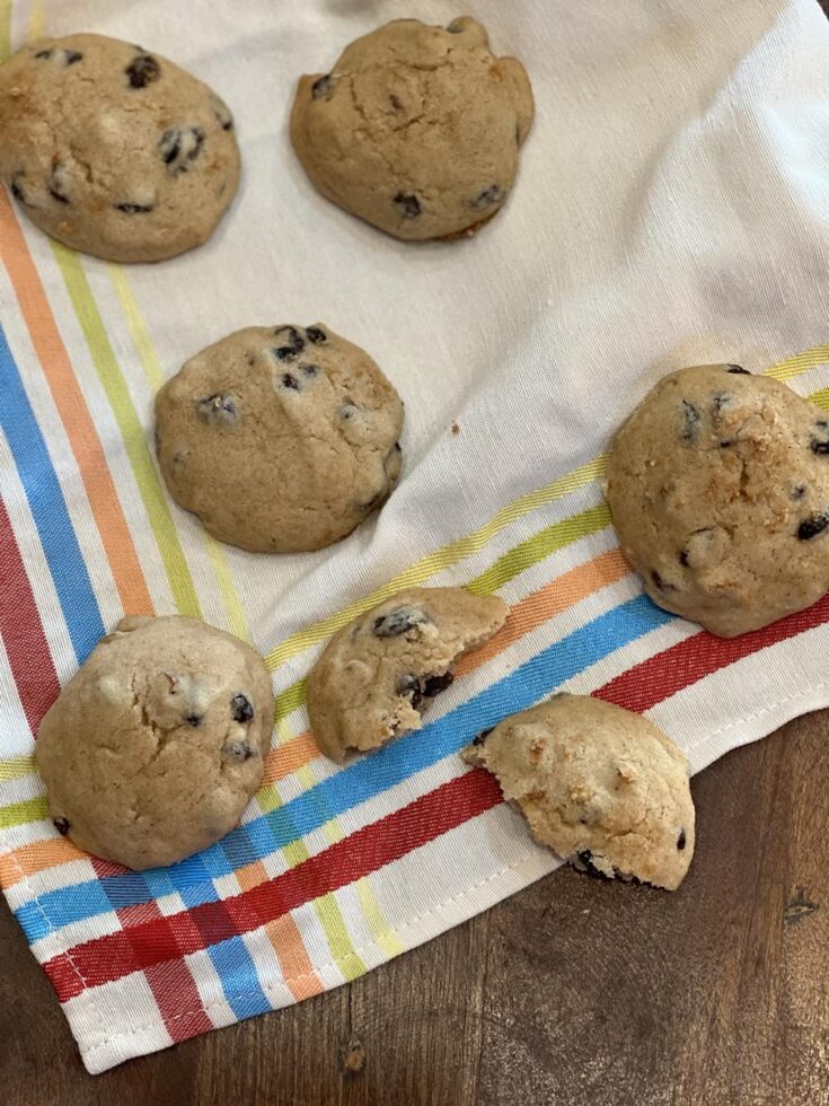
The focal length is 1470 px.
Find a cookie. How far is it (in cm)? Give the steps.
Pixel: (280, 438)
Edge pixels: (156, 438), (399, 433)
Span in pixels = sqrt((399 - 156)^2 + (438 - 433)^2) = 243 px
Actual span: about 6.9 cm
Distance from the camera = focal length * actual span / span in pixels = 1470 * 6.9 / 243 = 41.7 cm
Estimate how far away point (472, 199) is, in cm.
42.7
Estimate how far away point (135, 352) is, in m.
0.436
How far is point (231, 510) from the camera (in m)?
0.417
